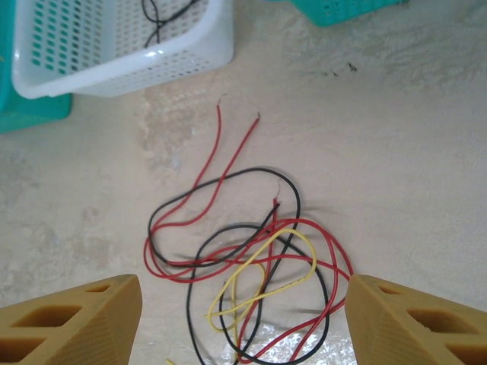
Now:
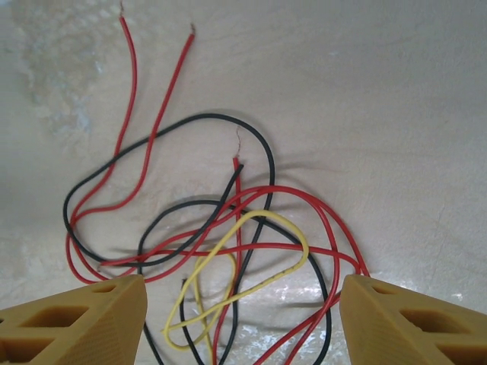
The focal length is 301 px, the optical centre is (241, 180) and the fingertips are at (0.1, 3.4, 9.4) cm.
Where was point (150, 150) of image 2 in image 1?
[218, 187]
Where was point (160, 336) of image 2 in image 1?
[199, 325]
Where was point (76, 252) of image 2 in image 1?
[150, 253]
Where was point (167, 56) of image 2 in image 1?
[240, 130]
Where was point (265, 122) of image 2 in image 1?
[298, 178]
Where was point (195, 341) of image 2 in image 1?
[228, 328]
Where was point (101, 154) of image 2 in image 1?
[183, 187]
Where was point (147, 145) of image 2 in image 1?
[217, 183]
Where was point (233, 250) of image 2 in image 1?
[265, 260]
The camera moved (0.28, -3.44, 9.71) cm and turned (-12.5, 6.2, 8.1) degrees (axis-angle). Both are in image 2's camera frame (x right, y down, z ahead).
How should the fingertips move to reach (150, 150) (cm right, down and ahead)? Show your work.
In image 1: (218, 187)
Lens distortion: small
Corrected for the turn = (218, 187) rotated by (12.5, -6.2, -8.1) degrees = (181, 126)
Disparity in x = 181 − 150 = 31 px
Pixels from centre = 181 − 241 = -60 px
Depth = (focal length × move right − pixels from centre × move ahead) / disparity = (301 × 0.28 − (-60) × 9.71) / 31 = (84.28 − (-582.6)) / 31 = 666.88 / 31 = 21.5 cm
Right of the camera = (x − centre x) × depth / focal length = (150 − 241) × 21.5 / 301 = -6.5 cm
Down from the camera = (y − centre y) × depth / focal length = (150 − 180) × 21.5 / 301 = -2.1 cm
Offset = (right, down, depth) − fingertips = (-6.5, -2.1, 21.5) − (0.1, 3.4, 9.4) = (-6.6, -5.5, 12.1) cm
Between the fingers? no
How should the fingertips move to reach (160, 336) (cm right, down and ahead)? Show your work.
In image 1: (199, 325)
Lens distortion: small
Corrected for the turn = (199, 325) rotated by (12.5, -6.2, -8.1) degrees = (185, 259)
Disparity in y = 259 − 336 = -77 px
Pixels from centre = 259 − 180 = 79 px
Depth = (focal length × move down − pixels from centre × move ahead) / disparity = (301 × (-3.44) − 79 × 9.71) / (-77) = (-1035.44 − 767.09) / (-77) = -1802.53 / (-77) = 23.4 cm
Right of the camera = (x − centre x) × depth / focal length = (160 − 241) × 23.4 / 301 = -6.3 cm
Down from the camera = (y − centre y) × depth / focal length = (336 − 180) × 23.4 / 301 = 12.1 cm
Offset = (right, down, depth) − fingertips = (-6.3, 12.1, 23.4) − (0.1, 3.4, 9.4) = (-6.4, 8.7, 14.0) cm
Between the fingers? no
